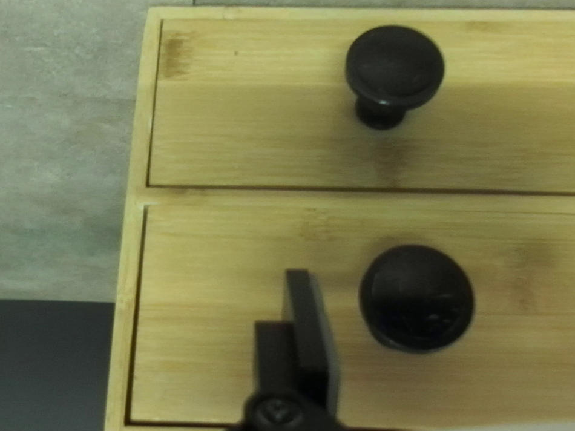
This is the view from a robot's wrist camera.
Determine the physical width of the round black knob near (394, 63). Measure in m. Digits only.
0.029

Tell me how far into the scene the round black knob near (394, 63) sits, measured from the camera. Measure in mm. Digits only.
199

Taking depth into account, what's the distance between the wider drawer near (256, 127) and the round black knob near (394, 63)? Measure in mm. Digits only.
49

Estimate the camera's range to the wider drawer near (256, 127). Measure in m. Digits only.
0.220

